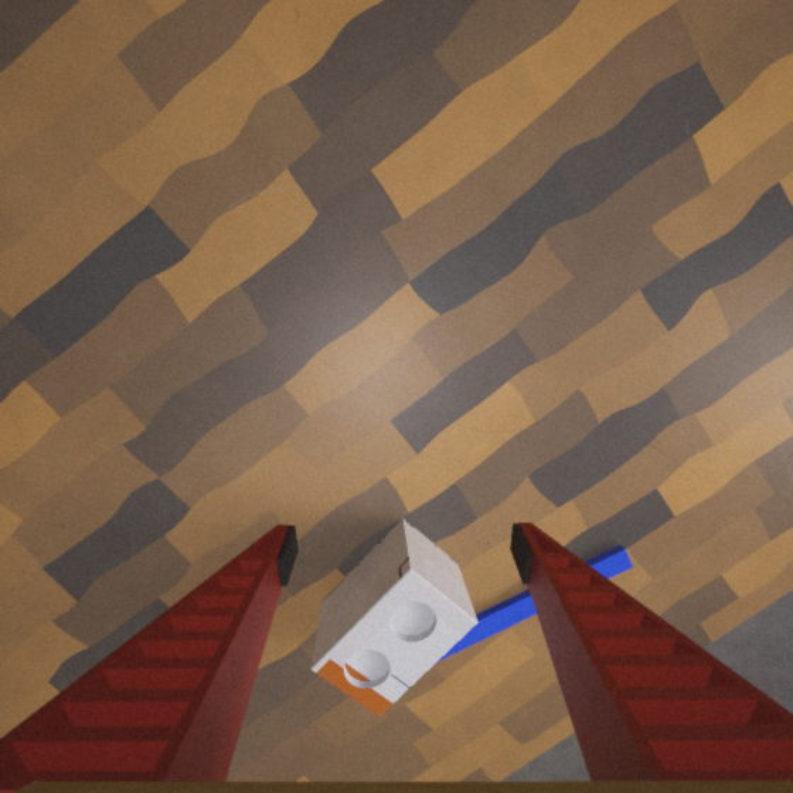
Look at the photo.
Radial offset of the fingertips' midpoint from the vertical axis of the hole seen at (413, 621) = 6.5 centimeters
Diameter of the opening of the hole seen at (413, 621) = 2.1 centimeters
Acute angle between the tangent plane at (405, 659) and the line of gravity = 90°
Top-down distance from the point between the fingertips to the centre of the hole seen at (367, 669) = 8.9 centimeters
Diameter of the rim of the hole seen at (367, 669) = 2.1 centimeters
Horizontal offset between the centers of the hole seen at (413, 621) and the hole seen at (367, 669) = 3.1 centimeters
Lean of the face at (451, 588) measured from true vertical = 0°
